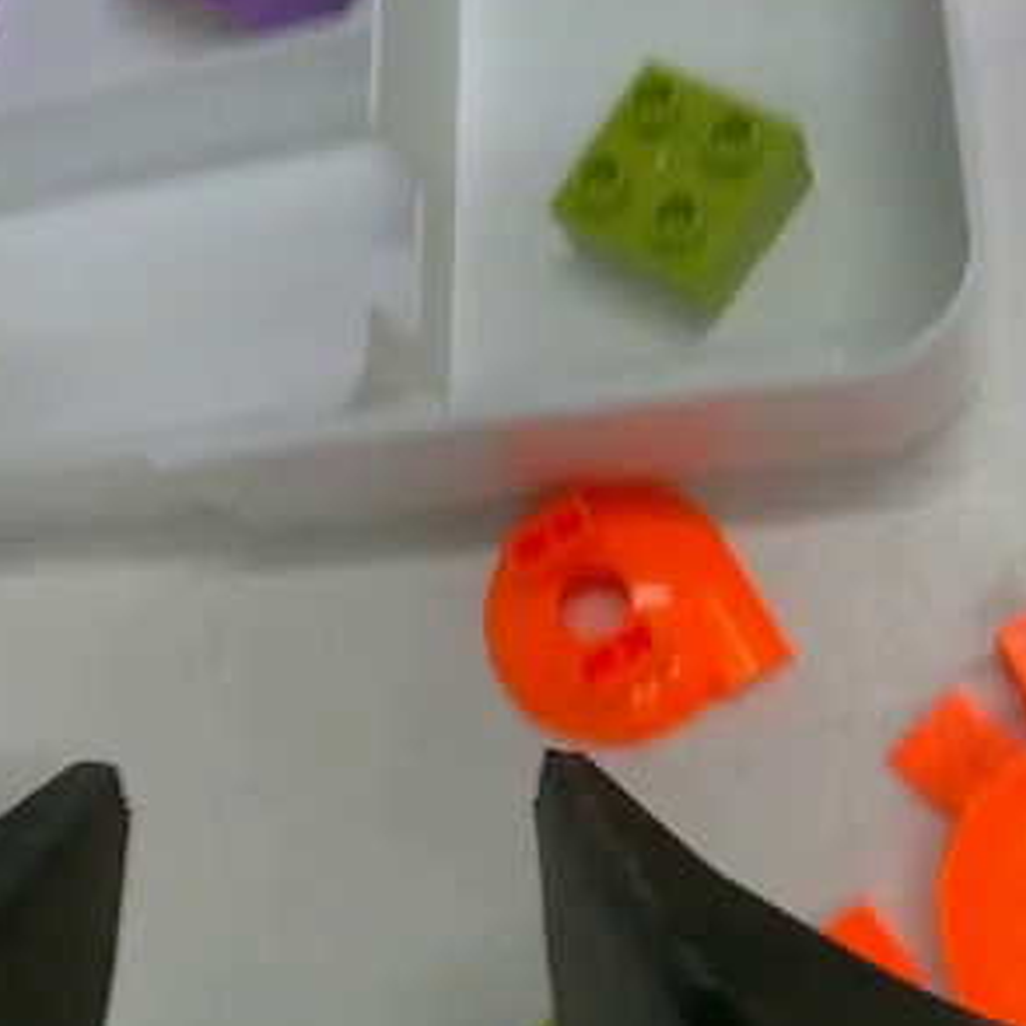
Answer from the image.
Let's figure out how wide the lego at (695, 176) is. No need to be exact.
The span of the lego at (695, 176) from edge to edge is 4 centimeters.
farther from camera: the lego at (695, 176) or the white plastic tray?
Of the lego at (695, 176) and the white plastic tray, the one farther from the camera is the white plastic tray.
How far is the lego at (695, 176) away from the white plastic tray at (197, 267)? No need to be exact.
The distance of the lego at (695, 176) from the white plastic tray at (197, 267) is about 11 centimeters.
